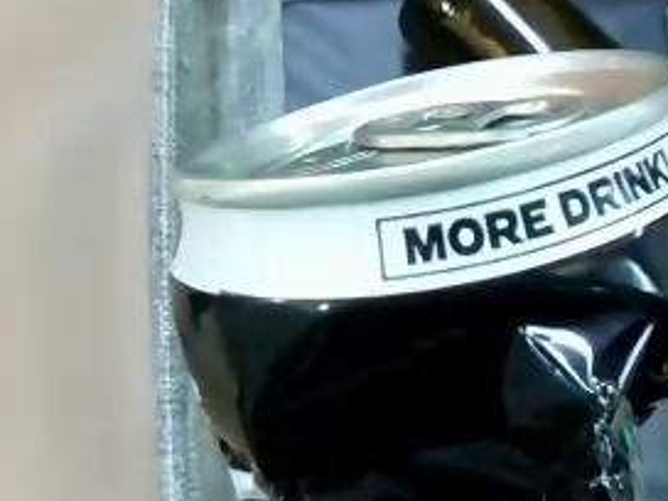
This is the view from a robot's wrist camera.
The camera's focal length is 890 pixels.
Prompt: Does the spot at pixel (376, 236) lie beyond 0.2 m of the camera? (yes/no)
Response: no

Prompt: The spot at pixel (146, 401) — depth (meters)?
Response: 0.331 m

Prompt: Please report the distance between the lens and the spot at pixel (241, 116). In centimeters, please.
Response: 33.7 cm

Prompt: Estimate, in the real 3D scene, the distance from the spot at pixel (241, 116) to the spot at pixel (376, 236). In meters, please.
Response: 0.254 m

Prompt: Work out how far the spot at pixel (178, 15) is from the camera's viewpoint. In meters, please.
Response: 0.277 m

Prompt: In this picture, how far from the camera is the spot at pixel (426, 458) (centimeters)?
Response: 9.6 cm

